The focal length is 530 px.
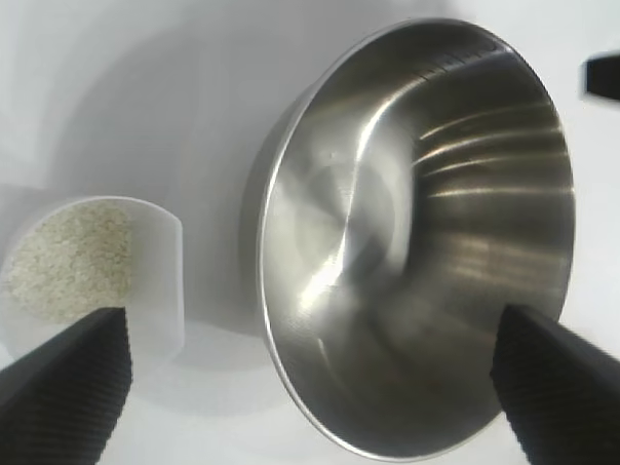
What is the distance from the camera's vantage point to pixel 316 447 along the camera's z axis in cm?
36.9

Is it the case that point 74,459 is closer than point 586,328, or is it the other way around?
point 74,459

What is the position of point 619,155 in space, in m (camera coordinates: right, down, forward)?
(0.299, -0.074, 0.509)

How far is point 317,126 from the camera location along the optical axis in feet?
1.081

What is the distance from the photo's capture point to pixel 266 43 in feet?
1.031

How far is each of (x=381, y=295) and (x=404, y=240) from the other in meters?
0.040

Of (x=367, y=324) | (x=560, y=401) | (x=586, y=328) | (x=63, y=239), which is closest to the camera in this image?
(x=560, y=401)

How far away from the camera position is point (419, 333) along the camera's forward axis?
33.9 cm

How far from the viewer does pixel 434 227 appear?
35.2 cm

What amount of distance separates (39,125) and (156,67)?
66 millimetres

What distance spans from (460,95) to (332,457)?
25.7 cm

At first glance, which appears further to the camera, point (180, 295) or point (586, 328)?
point (586, 328)

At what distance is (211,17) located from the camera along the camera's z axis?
0.969 ft

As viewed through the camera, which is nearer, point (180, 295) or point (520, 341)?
point (520, 341)

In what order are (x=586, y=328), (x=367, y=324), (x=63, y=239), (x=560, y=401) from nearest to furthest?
(x=560, y=401) < (x=63, y=239) < (x=367, y=324) < (x=586, y=328)

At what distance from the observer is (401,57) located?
0.908 ft

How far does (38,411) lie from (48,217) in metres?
0.185

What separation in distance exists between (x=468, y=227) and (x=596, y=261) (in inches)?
9.50

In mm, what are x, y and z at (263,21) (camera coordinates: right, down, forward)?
(-28, -125, 312)

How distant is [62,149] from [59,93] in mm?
27

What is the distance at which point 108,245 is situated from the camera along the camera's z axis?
27.8 cm

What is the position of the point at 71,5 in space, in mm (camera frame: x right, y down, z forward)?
(-115, -110, 257)

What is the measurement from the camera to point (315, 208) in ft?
1.119
